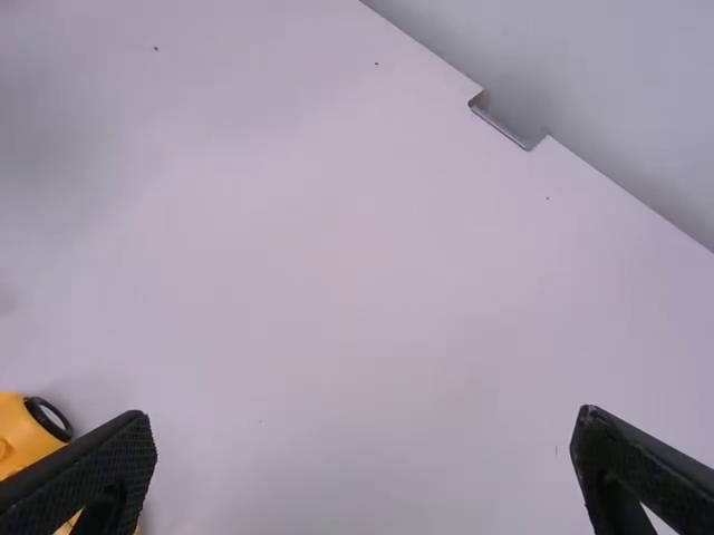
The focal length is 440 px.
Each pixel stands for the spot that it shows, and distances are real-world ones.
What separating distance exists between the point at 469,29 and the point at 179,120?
0.254 metres

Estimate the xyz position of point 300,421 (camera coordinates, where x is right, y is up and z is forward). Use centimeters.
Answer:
(-3.0, -7.9, 23.0)

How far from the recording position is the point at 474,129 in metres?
0.348

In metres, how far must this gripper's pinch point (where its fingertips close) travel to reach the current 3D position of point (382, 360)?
0.157

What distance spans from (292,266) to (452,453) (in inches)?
5.51

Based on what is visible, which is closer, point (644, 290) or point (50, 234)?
point (50, 234)

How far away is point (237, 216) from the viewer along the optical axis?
0.280 m

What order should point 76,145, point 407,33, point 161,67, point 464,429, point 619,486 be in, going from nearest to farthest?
point 619,486 < point 464,429 < point 76,145 < point 161,67 < point 407,33

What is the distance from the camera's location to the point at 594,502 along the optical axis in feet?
0.282

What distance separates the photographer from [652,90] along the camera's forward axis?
0.308 metres

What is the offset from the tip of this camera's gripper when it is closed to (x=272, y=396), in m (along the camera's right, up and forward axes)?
(-0.046, -0.031, 0.139)

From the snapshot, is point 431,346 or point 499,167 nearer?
point 431,346

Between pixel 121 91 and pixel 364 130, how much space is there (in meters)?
0.179

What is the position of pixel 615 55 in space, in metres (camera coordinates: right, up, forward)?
(0.185, 0.157, 0.311)

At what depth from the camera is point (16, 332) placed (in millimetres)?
229

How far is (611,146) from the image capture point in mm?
351

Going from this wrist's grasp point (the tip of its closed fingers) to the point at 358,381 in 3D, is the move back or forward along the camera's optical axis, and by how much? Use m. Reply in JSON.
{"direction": "forward", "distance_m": 0.149}

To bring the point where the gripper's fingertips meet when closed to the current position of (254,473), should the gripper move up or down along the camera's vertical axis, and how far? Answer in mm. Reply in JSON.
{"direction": "down", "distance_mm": 65}

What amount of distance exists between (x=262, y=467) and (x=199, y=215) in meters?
0.156

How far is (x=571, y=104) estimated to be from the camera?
1.156ft

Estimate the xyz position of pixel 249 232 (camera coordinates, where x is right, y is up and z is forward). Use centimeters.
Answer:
(-6.9, 2.5, 27.7)

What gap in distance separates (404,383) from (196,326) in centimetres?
12.1

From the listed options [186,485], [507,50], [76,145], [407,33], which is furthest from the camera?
[407,33]

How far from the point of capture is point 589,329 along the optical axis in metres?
0.279

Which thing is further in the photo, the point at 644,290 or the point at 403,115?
the point at 403,115

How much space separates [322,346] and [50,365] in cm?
14.2

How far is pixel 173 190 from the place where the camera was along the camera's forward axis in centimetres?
28.3
